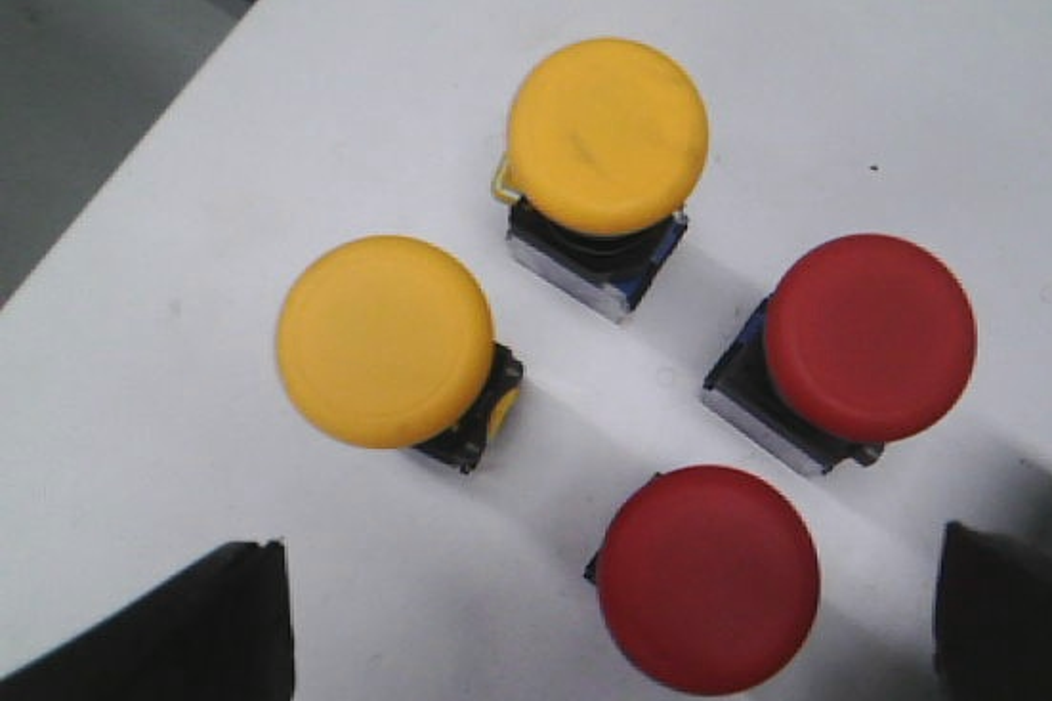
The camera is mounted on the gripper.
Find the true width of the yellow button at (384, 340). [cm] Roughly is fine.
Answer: Approx. 4 centimetres.
